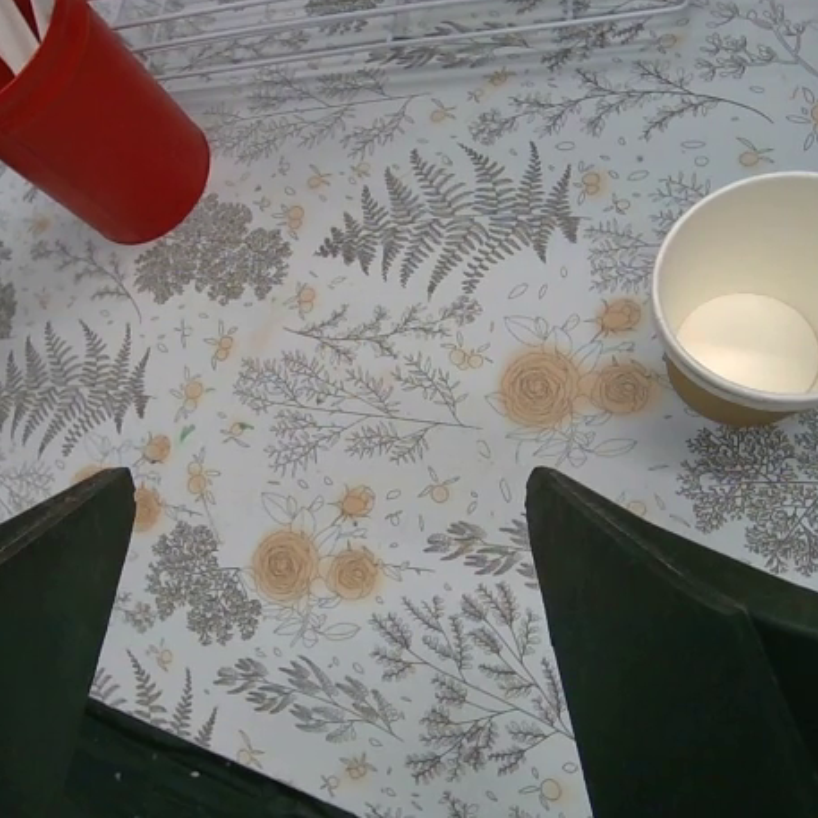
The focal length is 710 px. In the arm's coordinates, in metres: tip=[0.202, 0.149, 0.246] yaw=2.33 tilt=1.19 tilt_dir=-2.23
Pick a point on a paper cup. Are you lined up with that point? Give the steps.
Paper cup: pixel (808, 240)
Spot straight below the gripper: (499, 558)
Error right in the picture ≈ 0.141 m
Error up in the picture ≈ 0.115 m
Picture right, in the arm's axes = (cos(yaw), sin(yaw)) = (cos(2.33), sin(2.33)) = (-0.688, 0.725)
Picture up, in the arm's axes = (-sin(yaw), cos(yaw)) = (-0.725, -0.688)
Move = error right * picture right + error up * picture up = 0.141 * (-0.688, 0.725) + 0.115 * (-0.725, -0.688) = (-0.180, 0.023) m
Target = tip + move = (0.202, 0.149) + (-0.180, 0.023) = (0.022, 0.172) m
Length of the move = sqrt((-0.180)^2 + 0.023^2) = 0.181 m
Lined up (within 0.02 m)? 0.181 >= 0.02, so no
